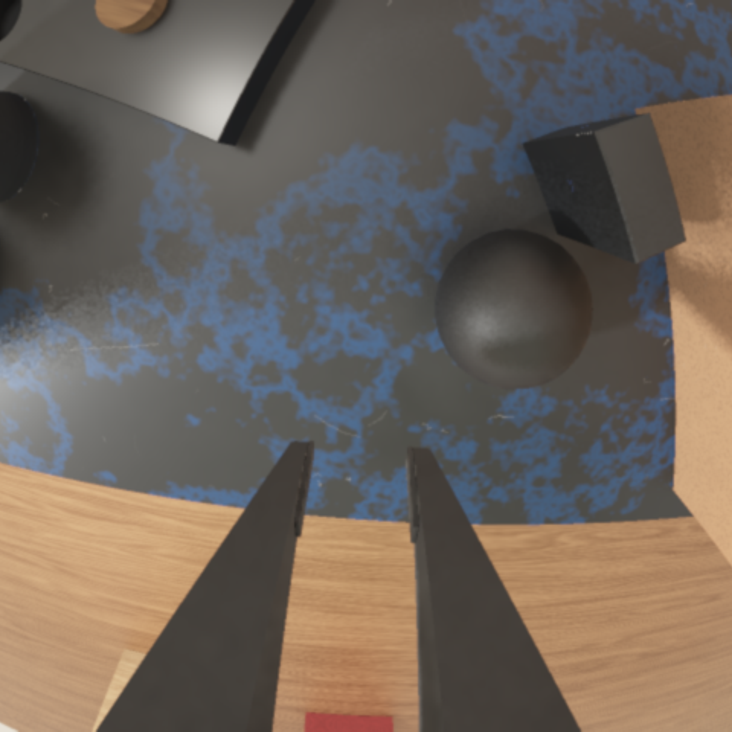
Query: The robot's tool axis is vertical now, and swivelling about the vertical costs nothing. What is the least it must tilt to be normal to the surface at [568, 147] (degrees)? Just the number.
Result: 90
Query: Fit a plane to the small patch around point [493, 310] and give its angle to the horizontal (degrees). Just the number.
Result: 35
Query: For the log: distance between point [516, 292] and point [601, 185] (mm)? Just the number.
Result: 41
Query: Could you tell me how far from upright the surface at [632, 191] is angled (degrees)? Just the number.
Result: 90
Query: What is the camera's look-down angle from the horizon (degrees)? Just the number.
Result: 67
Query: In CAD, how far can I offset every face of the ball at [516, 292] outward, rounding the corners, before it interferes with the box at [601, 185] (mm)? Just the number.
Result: 7
